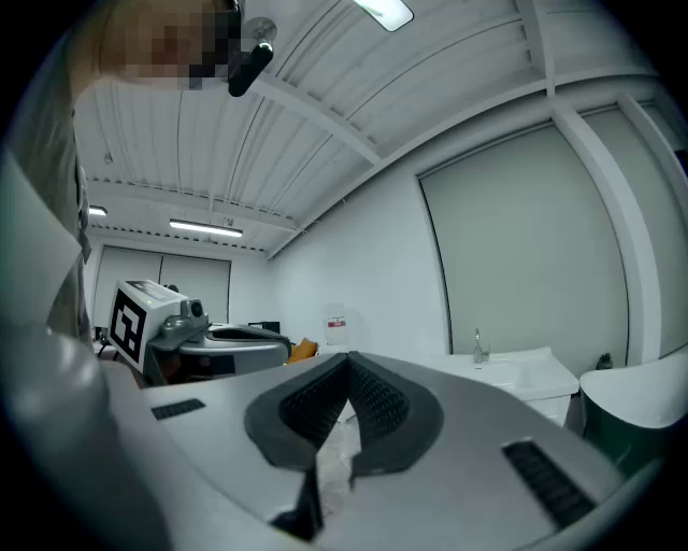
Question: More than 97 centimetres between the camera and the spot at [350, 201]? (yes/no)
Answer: yes

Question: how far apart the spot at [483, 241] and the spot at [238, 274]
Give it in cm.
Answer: 485.0 centimetres

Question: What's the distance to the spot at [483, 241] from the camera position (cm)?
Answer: 108.1 centimetres

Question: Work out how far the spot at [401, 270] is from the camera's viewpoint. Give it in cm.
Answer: 146.9 centimetres

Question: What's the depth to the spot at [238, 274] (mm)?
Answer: 3863 millimetres

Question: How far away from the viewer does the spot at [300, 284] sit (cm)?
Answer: 297.9 centimetres

